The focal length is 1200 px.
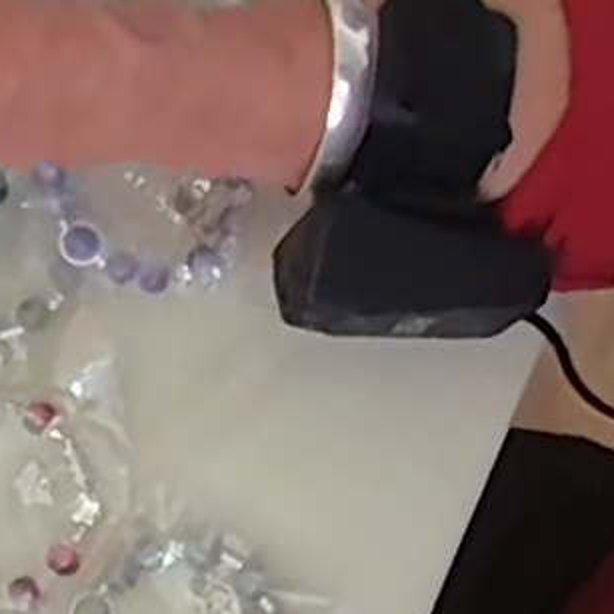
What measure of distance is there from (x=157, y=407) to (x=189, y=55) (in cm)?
10.5

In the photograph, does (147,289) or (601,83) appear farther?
(147,289)

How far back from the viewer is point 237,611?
12.85 inches

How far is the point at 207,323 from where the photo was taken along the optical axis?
0.348m

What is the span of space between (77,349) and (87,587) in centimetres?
6.8

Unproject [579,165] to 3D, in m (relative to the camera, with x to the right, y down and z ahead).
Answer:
(0.070, -0.036, 0.322)

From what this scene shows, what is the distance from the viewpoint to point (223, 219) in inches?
13.95

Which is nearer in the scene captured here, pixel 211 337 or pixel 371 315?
pixel 371 315

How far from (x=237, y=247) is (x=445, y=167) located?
0.217 ft

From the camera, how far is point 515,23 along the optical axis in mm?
316

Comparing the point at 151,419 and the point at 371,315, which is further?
the point at 151,419

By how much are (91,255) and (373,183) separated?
83 mm

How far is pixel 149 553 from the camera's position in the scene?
1.074 feet

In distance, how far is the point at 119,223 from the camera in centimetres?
35.6

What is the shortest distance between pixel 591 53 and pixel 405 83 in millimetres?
46

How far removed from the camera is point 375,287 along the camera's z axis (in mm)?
306

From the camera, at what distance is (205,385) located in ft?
1.135

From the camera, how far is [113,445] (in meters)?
0.335

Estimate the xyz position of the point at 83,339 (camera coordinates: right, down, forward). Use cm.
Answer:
(-6.5, 0.9, 34.3)

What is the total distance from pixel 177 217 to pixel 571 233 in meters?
0.111

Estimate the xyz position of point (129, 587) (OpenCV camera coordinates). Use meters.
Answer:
(-0.049, 0.077, 0.325)
